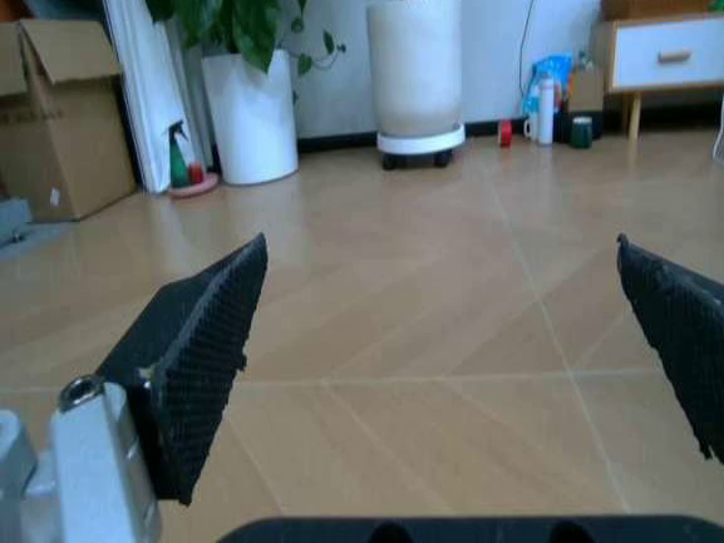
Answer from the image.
The white pot located at x=249, y=100 measures 0.35 meters across.
The range from the camera to the white pot located at x=249, y=100 is 1.69 meters.
